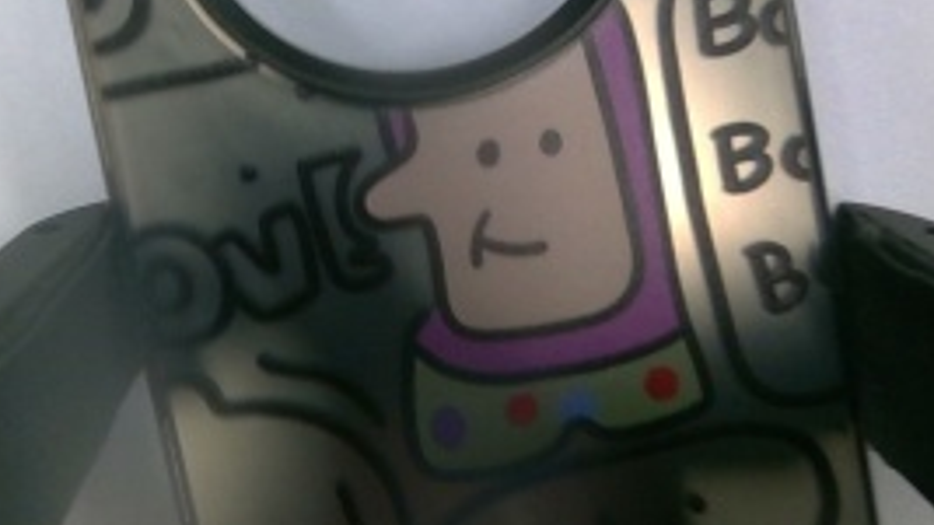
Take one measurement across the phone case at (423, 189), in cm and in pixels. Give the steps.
Physical size ≈ 6.8 cm
Opposite edges: (130, 240), (809, 122)
Apparent size = sqrt((809 - 130)^2 + (240 - 122)^2) = 689 px
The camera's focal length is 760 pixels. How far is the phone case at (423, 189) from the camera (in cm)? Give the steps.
Distance = focal length * physical size / apparent size = 760 * 6.8 / 689 = 7.5 cm
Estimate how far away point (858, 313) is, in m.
0.077
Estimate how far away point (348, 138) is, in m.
0.075
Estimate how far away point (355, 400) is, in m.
0.077
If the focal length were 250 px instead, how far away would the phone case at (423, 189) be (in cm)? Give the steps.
Distance = focal length * physical size / apparent size = 250 * 6.8 / 689 = 2.5 cm
